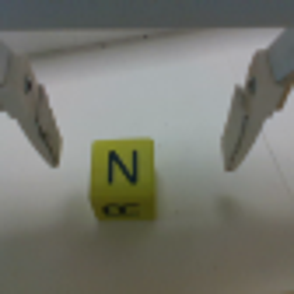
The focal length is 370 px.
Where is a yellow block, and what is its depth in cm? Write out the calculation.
Position in the image: (124, 183)
Edge pixels: (92, 180), (152, 180)
Size in pixels = 152 - 92 = 60 px
Real size ≈ 3.1 cm
Depth = focal length × real size / size in pixels = 370 × 3.1 / 60 = 19.1 cm
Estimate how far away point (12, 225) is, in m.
0.21
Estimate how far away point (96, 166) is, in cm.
19.4
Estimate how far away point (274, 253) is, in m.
0.20
